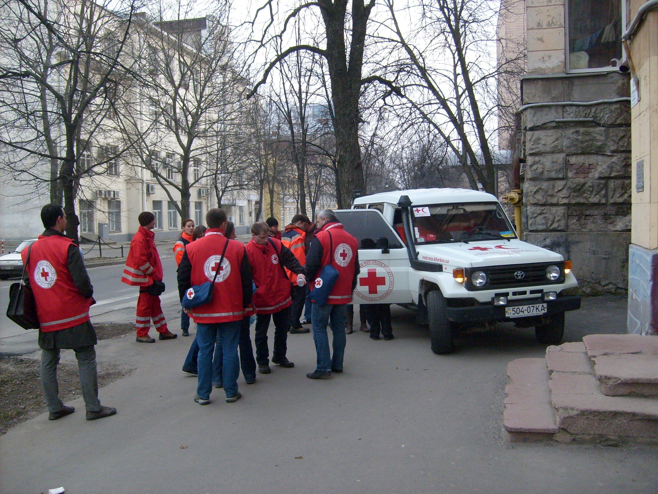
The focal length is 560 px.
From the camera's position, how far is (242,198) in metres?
59.4

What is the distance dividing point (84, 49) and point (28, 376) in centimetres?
456

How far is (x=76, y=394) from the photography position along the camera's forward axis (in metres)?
5.96

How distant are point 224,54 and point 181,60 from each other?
13693 mm

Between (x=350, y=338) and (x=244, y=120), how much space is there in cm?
2200

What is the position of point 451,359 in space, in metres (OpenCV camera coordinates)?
(1.49, 1.36, 6.82)

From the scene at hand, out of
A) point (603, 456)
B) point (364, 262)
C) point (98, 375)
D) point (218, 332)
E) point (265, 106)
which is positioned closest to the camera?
point (603, 456)

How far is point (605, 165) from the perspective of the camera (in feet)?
32.9

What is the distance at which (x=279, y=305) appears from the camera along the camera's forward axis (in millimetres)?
6184

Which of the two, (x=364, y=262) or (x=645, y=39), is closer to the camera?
(x=645, y=39)

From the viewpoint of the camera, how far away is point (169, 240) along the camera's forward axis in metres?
47.4

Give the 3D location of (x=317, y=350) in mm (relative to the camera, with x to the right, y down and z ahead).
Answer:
(-131, 1134, 6156)

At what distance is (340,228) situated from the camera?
6320mm

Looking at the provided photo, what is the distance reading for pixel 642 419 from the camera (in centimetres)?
403

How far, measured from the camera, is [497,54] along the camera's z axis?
1622 cm

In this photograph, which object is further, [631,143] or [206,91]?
[206,91]

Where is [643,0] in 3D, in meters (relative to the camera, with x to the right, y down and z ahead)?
(3.69, -2.89, 6.61)

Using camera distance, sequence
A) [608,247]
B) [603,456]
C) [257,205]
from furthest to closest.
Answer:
[257,205] > [608,247] > [603,456]

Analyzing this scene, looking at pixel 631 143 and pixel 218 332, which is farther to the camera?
pixel 631 143

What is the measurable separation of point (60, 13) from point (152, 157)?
21.6 metres

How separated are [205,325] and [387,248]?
129 inches

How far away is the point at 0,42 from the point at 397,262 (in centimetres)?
606

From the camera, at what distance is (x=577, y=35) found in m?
10.3
